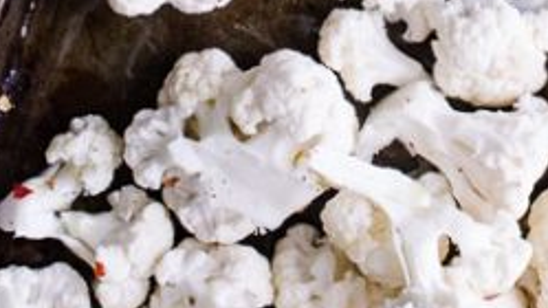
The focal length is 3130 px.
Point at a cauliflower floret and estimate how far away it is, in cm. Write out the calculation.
Location: (238, 141)
Endpoints: (141, 181), (346, 97)
Span in pixels = sqrt((346 - 141)**2 + (181 - 97)**2) = 222 px
True span ~ 5.9 cm
Distance from the camera = focal length * true span / span in pixels = 3130 * 5.9 / 222 = 83.2 cm
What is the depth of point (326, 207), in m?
0.84
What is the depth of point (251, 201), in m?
0.84
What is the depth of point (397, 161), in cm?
85.3
